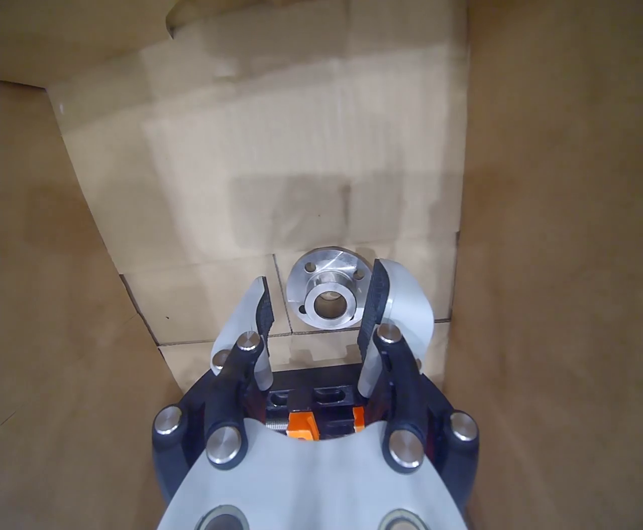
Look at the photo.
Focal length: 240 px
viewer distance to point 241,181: 134mm
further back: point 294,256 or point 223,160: Point 294,256
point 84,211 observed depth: 143mm
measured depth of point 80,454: 128mm
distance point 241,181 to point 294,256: 53mm
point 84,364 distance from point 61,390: 17mm
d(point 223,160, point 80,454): 180mm
